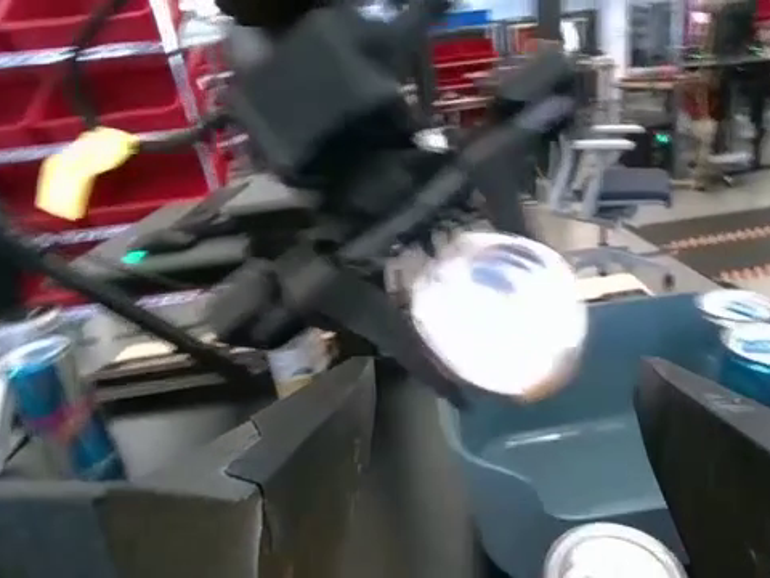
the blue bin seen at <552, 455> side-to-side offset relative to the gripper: 75 mm to the right
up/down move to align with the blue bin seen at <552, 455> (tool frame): 238 mm down
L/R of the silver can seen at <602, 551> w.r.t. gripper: right
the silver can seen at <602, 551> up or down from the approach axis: down
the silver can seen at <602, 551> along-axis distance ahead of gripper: 73 mm
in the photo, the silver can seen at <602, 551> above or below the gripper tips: below
